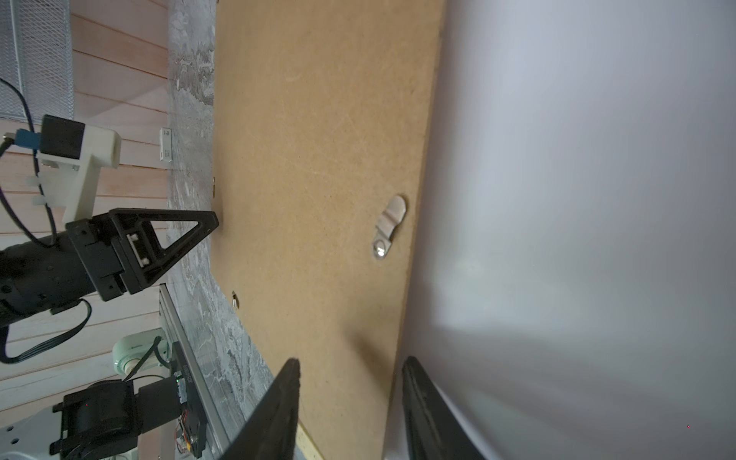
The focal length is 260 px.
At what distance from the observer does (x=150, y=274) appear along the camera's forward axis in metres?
0.22

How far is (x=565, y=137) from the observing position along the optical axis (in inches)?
2.68

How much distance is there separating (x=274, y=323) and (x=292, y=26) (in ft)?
0.55

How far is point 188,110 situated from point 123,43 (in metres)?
0.29

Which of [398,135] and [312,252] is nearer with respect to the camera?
[398,135]

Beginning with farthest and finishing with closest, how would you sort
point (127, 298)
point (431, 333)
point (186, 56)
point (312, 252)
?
point (127, 298)
point (186, 56)
point (312, 252)
point (431, 333)

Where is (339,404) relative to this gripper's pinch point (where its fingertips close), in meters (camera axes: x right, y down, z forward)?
(-0.005, 0.033, 0.035)

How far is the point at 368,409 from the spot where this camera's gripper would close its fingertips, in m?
0.03

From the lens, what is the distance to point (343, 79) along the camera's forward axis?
0.10 meters

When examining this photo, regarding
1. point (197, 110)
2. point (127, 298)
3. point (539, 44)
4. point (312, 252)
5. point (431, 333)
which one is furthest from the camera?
point (127, 298)

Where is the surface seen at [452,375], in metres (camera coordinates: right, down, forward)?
(0.040, 0.055, 0.101)

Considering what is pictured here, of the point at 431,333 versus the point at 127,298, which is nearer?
the point at 431,333

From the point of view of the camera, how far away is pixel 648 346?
0.201 ft

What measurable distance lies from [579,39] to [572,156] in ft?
0.09

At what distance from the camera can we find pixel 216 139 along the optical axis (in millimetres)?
285

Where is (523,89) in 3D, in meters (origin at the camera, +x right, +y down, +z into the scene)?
(0.049, -0.036, 0.073)

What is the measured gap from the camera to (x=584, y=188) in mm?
66

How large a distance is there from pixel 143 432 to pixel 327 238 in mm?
470

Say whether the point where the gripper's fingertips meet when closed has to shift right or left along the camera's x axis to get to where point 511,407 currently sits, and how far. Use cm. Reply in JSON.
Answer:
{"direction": "right", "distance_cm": 5.5}

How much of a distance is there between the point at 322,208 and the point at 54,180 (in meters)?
0.26

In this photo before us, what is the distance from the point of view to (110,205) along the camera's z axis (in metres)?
0.56

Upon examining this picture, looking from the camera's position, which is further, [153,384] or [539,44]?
[153,384]

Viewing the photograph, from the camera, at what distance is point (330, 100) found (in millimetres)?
111

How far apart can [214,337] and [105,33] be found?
58.6 centimetres

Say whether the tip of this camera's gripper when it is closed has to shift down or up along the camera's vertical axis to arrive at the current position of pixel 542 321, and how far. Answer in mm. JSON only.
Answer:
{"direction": "up", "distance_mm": 24}

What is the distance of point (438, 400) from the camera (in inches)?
2.72

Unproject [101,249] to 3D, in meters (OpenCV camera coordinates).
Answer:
(-0.199, 0.018, 0.205)
